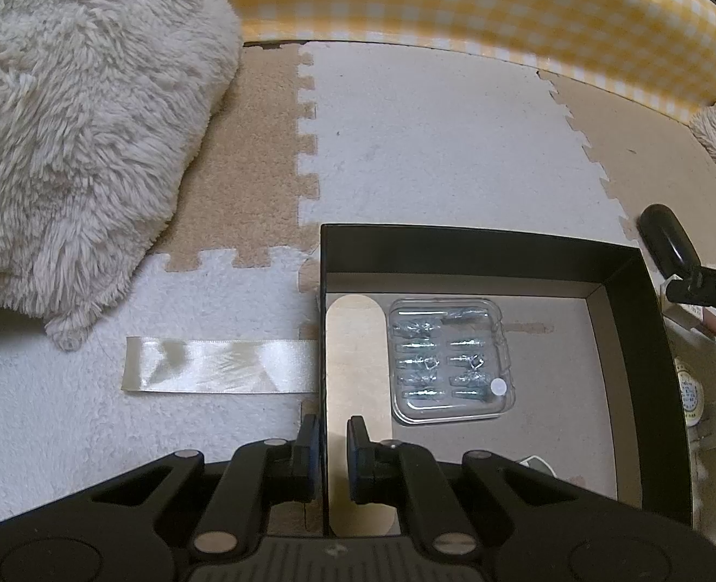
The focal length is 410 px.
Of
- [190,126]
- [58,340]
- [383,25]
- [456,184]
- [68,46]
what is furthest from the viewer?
[383,25]

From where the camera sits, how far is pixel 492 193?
0.308 metres

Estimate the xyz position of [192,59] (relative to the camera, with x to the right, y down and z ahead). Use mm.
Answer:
(-108, -161, 227)

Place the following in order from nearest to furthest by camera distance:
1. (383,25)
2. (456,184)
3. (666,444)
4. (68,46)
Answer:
(68,46), (666,444), (456,184), (383,25)

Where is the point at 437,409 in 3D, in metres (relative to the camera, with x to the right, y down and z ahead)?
(0.046, 0.066, 0.219)

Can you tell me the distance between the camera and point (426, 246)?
213mm

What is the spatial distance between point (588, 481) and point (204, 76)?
372 mm

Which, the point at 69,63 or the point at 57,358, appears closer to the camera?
the point at 69,63

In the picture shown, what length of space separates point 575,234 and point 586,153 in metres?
0.126

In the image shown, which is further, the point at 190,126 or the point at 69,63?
the point at 190,126

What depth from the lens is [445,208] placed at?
0.964ft

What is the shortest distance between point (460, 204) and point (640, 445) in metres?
0.213

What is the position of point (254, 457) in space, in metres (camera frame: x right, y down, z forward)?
(-0.026, 0.041, 0.093)

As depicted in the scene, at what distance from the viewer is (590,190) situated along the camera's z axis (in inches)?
12.96

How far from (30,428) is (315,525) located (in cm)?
19.3

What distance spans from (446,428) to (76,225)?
0.240 m

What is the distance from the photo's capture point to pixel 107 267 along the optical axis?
0.209 m

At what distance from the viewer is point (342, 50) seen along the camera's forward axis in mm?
392

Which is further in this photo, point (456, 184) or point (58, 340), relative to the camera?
point (456, 184)

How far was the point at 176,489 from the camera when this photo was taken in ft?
0.229

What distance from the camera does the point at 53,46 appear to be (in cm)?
13.1

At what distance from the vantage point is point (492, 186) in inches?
12.24

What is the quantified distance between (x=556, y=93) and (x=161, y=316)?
0.476 metres
